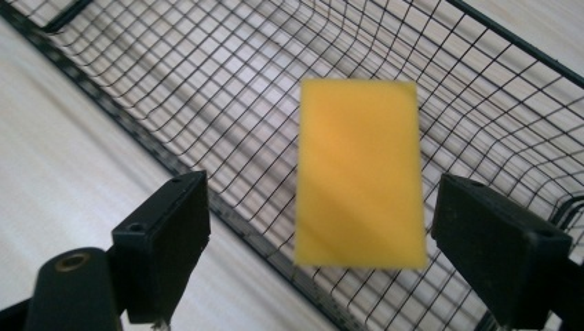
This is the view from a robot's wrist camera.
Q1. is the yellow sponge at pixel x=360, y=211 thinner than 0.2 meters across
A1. Yes

